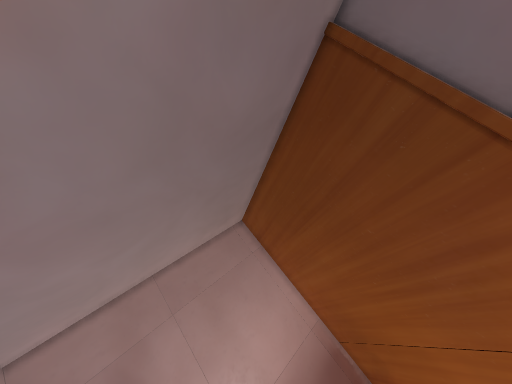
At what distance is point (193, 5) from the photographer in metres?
0.316

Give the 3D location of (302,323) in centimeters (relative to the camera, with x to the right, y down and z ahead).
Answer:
(29.7, 84.0, 117.4)

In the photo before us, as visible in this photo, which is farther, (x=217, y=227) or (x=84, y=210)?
(x=217, y=227)

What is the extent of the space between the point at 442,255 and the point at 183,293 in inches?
47.66

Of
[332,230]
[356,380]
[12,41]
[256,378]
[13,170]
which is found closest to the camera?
[12,41]

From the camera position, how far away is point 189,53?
1.200ft

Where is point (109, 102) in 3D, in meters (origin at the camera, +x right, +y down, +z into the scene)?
(-0.270, -0.165, 0.339)

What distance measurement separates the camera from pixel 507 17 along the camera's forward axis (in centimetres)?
35.4

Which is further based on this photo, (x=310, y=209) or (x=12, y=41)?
(x=310, y=209)

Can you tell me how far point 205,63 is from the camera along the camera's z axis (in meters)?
0.400

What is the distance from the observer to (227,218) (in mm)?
1245

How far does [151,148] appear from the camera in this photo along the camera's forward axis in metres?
0.468

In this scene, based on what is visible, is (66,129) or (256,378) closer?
(66,129)

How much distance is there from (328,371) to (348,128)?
52.51 inches

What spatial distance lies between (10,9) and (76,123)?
15.2 centimetres

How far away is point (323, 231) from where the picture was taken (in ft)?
2.927

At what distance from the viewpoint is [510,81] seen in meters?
0.379

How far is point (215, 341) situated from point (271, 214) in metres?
0.763

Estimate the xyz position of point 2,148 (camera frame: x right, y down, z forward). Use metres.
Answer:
(-0.403, -0.069, 0.292)

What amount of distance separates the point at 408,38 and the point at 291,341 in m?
1.441

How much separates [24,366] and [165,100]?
129.6 cm

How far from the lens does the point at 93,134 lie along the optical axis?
36.0cm

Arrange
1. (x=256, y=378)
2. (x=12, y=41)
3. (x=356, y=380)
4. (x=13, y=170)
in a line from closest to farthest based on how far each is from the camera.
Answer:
(x=12, y=41)
(x=13, y=170)
(x=256, y=378)
(x=356, y=380)
